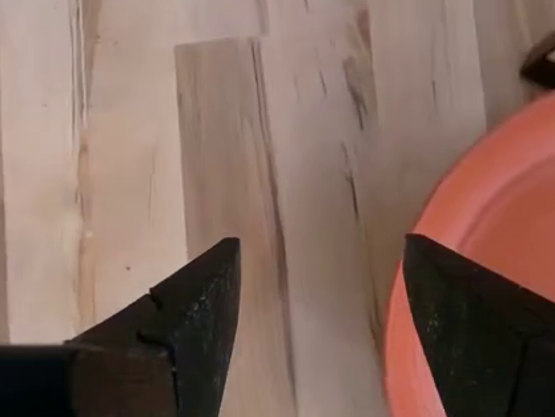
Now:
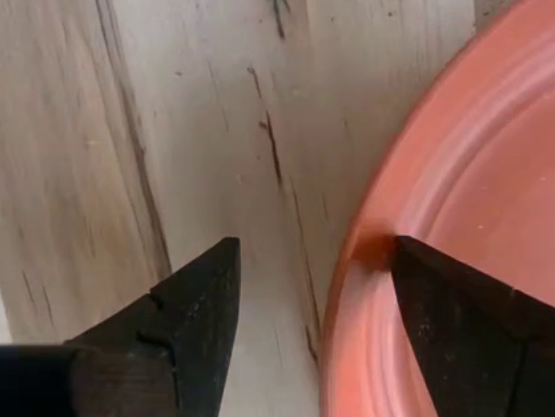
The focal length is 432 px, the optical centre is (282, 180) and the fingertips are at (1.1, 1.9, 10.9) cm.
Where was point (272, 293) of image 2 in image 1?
[352, 309]
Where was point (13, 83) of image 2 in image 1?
[211, 149]
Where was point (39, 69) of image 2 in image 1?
[225, 141]
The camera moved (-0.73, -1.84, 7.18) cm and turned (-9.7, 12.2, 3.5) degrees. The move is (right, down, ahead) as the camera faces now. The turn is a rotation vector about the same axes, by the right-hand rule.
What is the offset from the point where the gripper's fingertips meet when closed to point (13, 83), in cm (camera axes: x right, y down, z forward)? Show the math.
Same point in image 1: (211, 149)
Lens distortion: small
Without the rotation = (211, 149) rotated by (9.7, -12.2, -3.5) degrees = (104, 77)
Disparity in x = 104 − 13 = 91 px
Pixels from centre = 104 − 282 = -178 px
Depth = (focal length × move right − pixels from centre × move ahead) / disparity = (432 × (-0.73) − (-178) × 7.18) / 91 = (-315.36 − (-1278.04)) / 91 = 962.68 / 91 = 10.6 cm
Right of the camera = (x − centre x) × depth / focal length = (13 − 282) × 10.6 / 432 = -6.6 cm
Down from the camera = (y − centre y) × depth / focal length = (83 − 180) × 10.6 / 432 = -2.4 cm
From the fingertips = (right, down, depth) − fingertips = (-6.6, -2.4, 10.6) − (1.1, 1.9, 10.9) = (-7.7, -4.3, -0.3) cm
Between the fingers? no
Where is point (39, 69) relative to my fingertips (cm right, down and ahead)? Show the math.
Same point in image 1: (225, 141)
Lens distortion: small
Without the rotation = (225, 141) rotated by (9.7, -12.2, -3.5) degrees = (119, 68)
Disparity in x = 119 − 39 = 80 px
Pixels from centre = 119 − 282 = -163 px
Depth = (focal length × move right − pixels from centre × move ahead) / disparity = (432 × (-0.73) − (-163) × 7.18) / 80 = (-315.36 − (-1170.34)) / 80 = 854.98 / 80 = 10.7 cm
Right of the camera = (x − centre x) × depth / focal length = (39 − 282) × 10.7 / 432 = -6.0 cm
Down from the camera = (y − centre y) × depth / focal length = (69 − 180) × 10.7 / 432 = -2.7 cm
From the fingertips = (right, down, depth) − fingertips = (-6.0, -2.7, 10.7) − (1.1, 1.9, 10.9) = (-7.1, -4.6, -0.2) cm
Between the fingers? no
